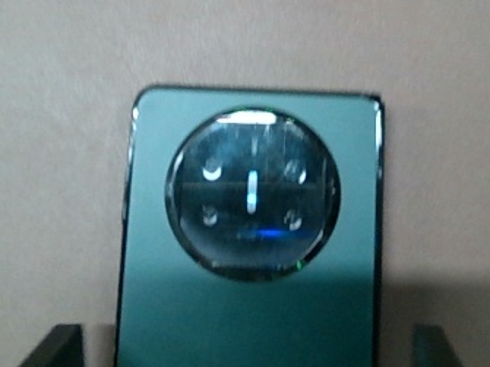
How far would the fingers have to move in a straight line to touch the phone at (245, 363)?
About 0.6 inches
